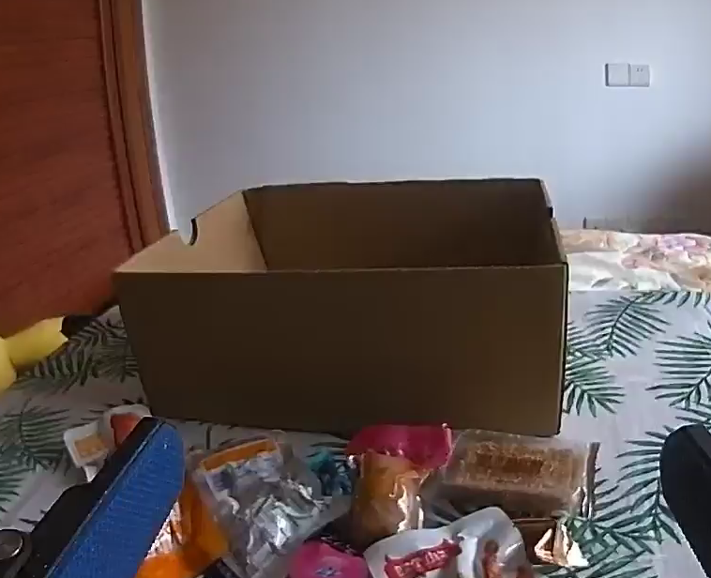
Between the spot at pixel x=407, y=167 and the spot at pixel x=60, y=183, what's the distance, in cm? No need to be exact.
139
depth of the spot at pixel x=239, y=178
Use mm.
2395
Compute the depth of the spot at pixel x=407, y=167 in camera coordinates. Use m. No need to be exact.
2.22
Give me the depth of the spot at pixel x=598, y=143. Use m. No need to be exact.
2.00
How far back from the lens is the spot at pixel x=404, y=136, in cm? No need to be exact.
217
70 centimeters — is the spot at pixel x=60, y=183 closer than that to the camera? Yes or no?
no
